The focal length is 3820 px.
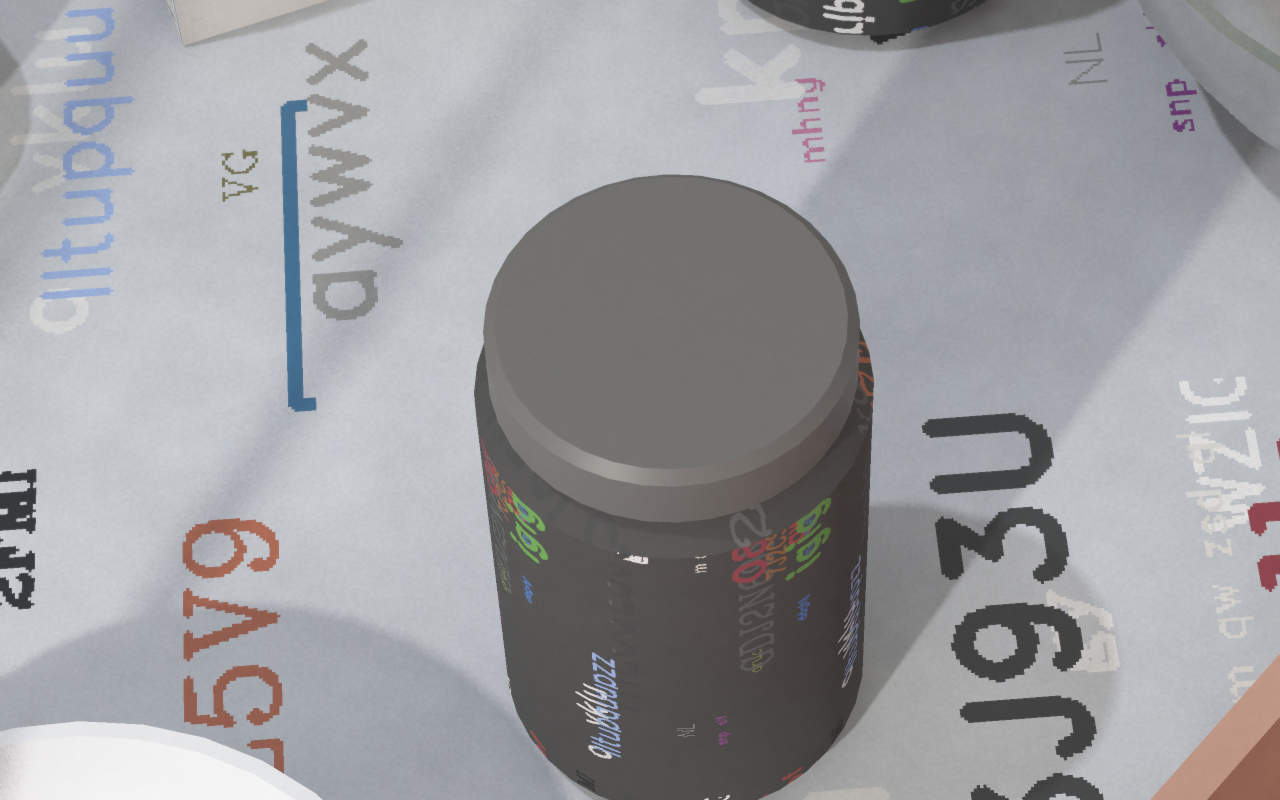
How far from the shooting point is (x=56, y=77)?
2.633 feet

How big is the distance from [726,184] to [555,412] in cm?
5.3

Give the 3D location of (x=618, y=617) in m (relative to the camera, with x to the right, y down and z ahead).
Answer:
(-0.004, 0.036, 0.640)

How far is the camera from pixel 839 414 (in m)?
0.619

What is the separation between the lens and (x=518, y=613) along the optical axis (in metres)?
0.667

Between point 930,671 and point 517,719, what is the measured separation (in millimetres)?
78

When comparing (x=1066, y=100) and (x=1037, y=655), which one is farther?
(x=1066, y=100)

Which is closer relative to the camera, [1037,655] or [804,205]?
[1037,655]

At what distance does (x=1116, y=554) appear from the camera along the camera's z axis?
0.732 metres

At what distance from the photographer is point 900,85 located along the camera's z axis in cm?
79.5

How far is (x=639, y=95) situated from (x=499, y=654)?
0.443 ft

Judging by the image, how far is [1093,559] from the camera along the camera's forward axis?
2.399ft

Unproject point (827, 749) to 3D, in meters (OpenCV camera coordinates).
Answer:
(0.034, 0.064, 0.703)

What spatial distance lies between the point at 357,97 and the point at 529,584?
7.05 inches

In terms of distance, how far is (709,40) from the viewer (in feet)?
2.634

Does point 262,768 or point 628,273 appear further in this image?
point 262,768

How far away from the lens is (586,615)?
64.4cm

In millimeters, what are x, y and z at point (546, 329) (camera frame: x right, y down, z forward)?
(-15, -11, 622)

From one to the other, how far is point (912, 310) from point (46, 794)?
0.199 metres

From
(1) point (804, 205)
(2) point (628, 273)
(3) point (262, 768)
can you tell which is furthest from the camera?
(1) point (804, 205)

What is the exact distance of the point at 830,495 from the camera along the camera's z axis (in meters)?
0.627

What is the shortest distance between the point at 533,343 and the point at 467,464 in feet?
0.425

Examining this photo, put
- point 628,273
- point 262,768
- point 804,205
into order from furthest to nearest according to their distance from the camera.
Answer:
point 804,205
point 262,768
point 628,273
